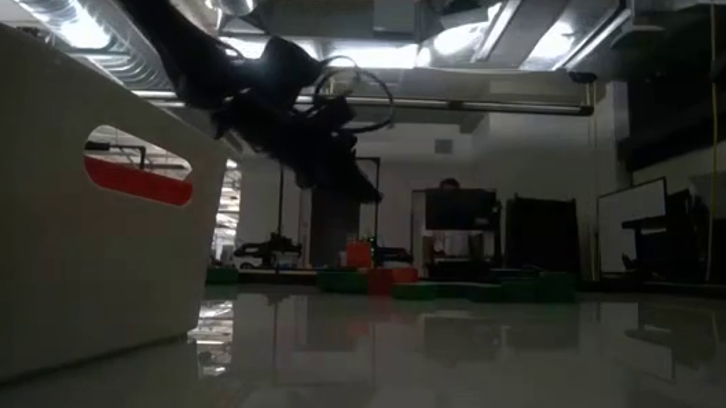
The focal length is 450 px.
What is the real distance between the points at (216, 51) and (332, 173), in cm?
19.0
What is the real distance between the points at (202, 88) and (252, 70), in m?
0.060
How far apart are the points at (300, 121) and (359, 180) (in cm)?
10.0
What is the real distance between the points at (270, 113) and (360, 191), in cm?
14.2
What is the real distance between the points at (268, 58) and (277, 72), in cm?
2.8
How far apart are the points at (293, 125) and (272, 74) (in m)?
0.065
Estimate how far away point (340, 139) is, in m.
0.482
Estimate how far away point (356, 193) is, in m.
0.554
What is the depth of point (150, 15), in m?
0.480
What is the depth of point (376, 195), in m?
0.568
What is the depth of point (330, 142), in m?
0.483
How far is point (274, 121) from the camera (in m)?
0.526
